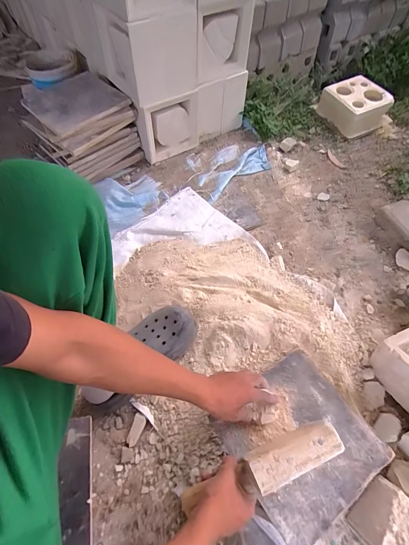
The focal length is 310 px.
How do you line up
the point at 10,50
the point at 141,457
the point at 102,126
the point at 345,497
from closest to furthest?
the point at 345,497
the point at 141,457
the point at 102,126
the point at 10,50

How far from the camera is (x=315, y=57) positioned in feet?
4.105

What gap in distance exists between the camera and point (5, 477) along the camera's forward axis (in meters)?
0.315

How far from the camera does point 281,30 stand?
1108mm

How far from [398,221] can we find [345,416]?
1.963ft

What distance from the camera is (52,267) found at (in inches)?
13.15

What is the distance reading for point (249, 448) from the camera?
551 mm

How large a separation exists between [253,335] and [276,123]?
35.14 inches

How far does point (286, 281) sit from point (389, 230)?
0.385 m

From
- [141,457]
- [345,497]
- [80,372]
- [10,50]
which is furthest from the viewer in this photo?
[10,50]

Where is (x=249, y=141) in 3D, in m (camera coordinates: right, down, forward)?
(0.171, -0.499, 1.160)

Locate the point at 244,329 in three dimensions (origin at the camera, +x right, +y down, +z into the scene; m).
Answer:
(0.087, 0.123, 0.660)

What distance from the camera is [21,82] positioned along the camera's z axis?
1.193 m

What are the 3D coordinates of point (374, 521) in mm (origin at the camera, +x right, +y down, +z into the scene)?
(277, 405, 496)

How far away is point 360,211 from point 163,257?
0.642m

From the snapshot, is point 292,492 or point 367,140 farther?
point 367,140

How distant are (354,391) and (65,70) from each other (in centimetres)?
126.0

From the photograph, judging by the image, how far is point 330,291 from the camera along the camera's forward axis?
30.61 inches

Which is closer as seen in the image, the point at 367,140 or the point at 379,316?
the point at 379,316

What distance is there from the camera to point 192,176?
1.009 m

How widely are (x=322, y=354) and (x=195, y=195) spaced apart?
58.9cm

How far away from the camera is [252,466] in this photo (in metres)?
0.445

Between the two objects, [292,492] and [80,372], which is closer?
[80,372]
